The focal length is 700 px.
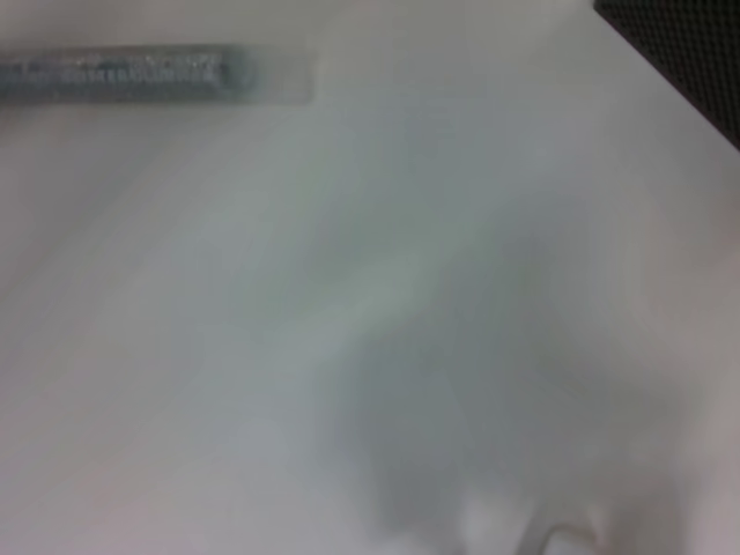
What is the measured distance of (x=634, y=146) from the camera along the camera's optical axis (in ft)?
0.599

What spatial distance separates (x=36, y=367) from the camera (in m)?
0.218

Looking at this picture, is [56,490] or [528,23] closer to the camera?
[528,23]

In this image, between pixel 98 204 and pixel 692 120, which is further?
pixel 98 204

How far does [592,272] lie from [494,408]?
0.148ft

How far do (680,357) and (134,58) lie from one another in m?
0.168

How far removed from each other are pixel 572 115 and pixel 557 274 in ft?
0.138

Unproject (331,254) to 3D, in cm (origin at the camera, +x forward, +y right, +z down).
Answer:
(19.9, -1.3, -0.7)

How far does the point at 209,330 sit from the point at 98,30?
0.312 ft

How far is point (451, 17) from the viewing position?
0.625ft

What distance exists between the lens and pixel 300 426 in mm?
202

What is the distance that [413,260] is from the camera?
194 mm

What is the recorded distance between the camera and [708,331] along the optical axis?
181 millimetres

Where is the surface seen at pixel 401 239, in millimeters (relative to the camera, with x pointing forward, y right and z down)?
(195, 7, -11)

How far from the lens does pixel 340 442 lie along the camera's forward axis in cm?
20.0

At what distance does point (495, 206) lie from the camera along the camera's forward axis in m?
0.190

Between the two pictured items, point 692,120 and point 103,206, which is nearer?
point 692,120

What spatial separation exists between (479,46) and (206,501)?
15.1 cm

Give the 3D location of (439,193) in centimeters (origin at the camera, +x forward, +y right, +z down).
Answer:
(19.2, 1.7, -2.4)

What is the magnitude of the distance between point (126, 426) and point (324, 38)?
128 mm

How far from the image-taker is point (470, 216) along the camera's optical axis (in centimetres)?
19.1
